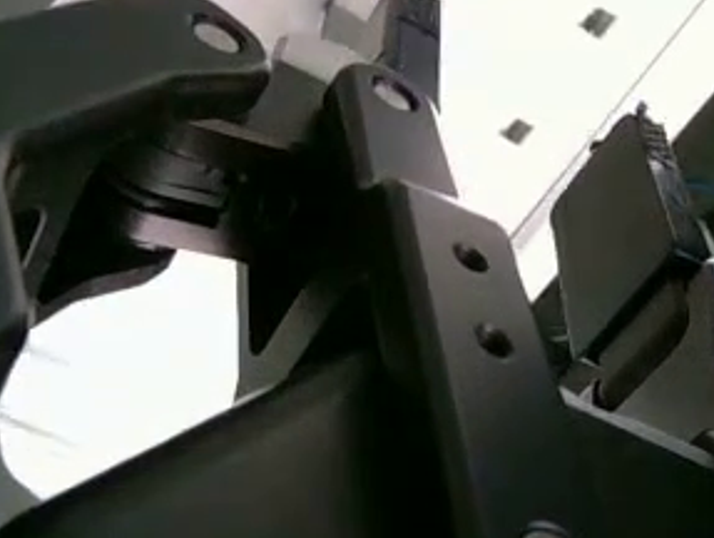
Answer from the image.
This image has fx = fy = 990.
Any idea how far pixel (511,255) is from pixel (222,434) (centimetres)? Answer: 3.8 centimetres
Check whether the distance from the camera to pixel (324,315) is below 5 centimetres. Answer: no
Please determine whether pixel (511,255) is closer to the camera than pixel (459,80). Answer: yes
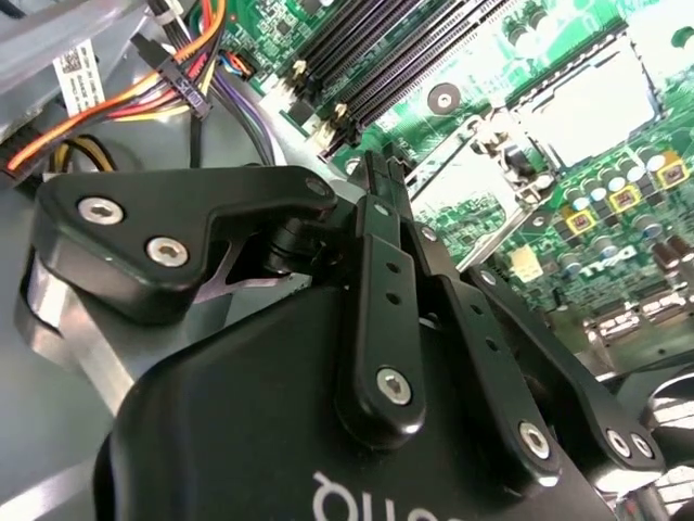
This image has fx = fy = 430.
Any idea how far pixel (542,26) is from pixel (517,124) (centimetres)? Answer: 3.4 centimetres
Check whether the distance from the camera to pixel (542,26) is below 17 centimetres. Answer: yes
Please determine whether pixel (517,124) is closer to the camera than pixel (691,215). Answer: yes
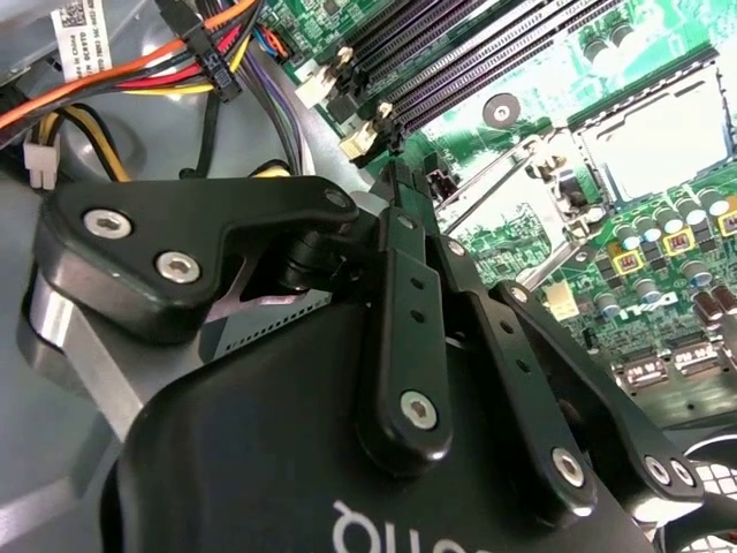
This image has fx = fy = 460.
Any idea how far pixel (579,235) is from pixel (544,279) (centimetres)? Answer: 2.2 centimetres
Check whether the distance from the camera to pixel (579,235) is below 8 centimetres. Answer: no
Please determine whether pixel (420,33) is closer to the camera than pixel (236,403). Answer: no
